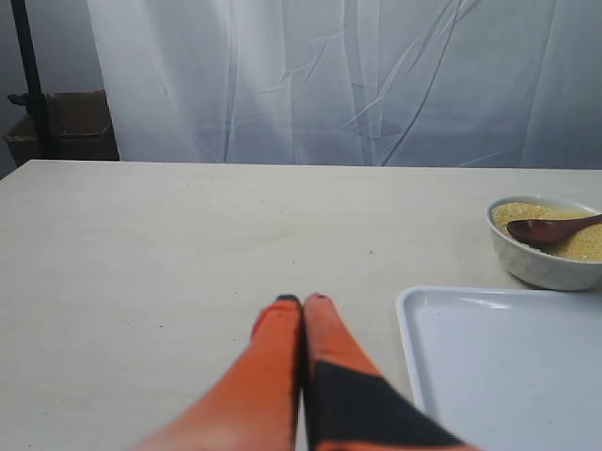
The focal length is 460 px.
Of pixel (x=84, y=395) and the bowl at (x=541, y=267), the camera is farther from the bowl at (x=541, y=267).
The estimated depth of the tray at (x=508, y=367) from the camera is 367 mm.
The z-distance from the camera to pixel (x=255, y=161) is 861 mm.
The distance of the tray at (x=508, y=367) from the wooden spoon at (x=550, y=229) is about 178 mm.
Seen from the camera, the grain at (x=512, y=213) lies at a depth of 502 mm.
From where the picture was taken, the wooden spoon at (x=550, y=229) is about 479 mm away.
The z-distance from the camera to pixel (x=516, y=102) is 772 mm.
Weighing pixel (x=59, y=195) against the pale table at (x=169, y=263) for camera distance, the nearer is the pale table at (x=169, y=263).
